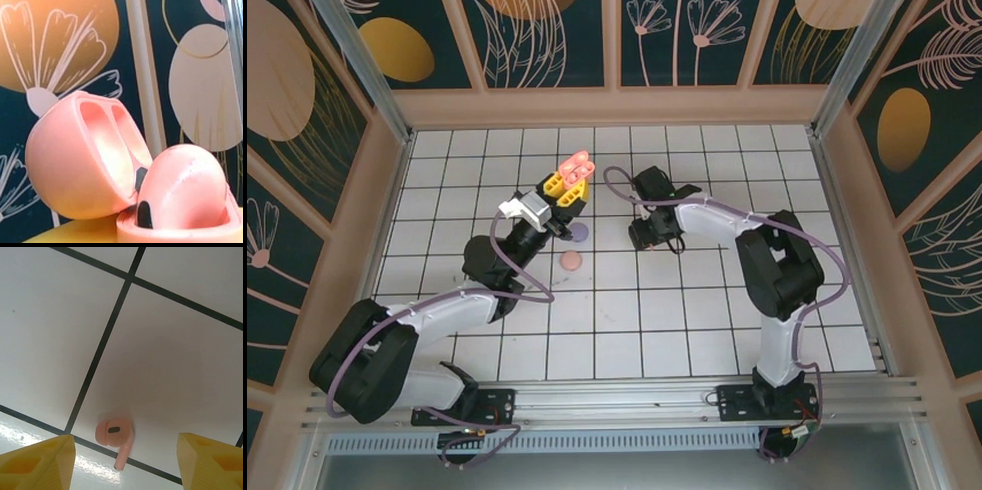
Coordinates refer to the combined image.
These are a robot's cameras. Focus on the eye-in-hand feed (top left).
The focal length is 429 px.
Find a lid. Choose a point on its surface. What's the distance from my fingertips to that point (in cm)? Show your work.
Where the fingertips would meet: pixel (183, 230), depth ≈ 9.4 cm
Lid: pixel (80, 157), depth ≈ 7.8 cm
Ahead = object depth − fingertip depth = 7.8 − 9.4 = -1.6 cm
Right of the fingertips ≈ -1.9 cm
Down from the fingertips ≈ -1.9 cm
Distance = √(ahead² + right² + down²) = √((-1.6)² + (-1.9)² + (-1.9)²) = 3.1 cm
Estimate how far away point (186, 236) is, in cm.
6.8
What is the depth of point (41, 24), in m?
0.611
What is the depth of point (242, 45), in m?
0.885
